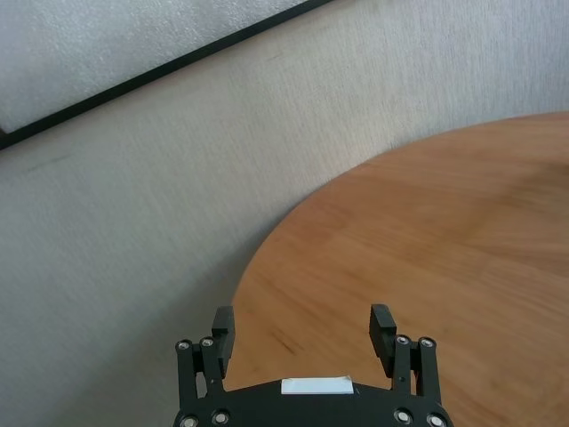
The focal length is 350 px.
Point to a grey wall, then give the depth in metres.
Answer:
(160, 179), 0.468 metres

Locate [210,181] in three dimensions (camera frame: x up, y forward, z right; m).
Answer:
(0.051, 0.494, -0.099)

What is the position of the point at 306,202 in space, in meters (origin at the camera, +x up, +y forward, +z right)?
(0.023, 0.537, 0.040)

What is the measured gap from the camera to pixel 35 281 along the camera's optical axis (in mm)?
458

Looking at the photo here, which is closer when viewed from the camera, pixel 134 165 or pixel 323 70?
pixel 134 165

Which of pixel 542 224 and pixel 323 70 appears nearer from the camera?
pixel 542 224

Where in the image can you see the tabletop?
(426, 240)

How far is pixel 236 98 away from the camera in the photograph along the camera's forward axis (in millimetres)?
465

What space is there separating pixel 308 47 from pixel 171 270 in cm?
37.4

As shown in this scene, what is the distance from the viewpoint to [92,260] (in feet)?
1.56

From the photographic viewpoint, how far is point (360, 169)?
21.90 inches

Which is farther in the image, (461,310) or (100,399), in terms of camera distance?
(100,399)

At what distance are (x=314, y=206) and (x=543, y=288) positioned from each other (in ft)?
0.97

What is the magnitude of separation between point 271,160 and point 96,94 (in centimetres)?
23.8

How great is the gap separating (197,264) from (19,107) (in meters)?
0.29

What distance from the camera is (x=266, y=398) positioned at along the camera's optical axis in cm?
10.8

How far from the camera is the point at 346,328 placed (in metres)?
0.32

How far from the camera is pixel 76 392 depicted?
54.2 centimetres

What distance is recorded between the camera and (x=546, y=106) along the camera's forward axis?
677mm
